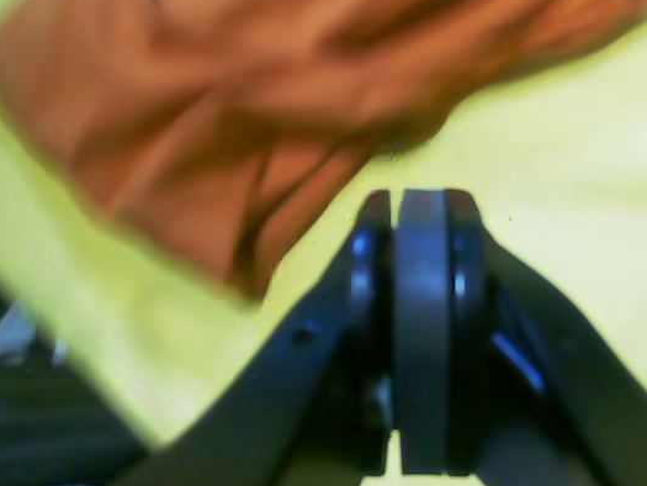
Would you say point 382,114 sits under 0.2 metres away from the camera? Answer yes or no. no
Please compare the T-shirt at 284,36 and point 627,445 and say which is nearer to the camera. point 627,445
Give the depth of point 613,339 relative to the camera. about 0.242 metres
Tell me the distance from the camera to point 307,96. about 0.275 metres
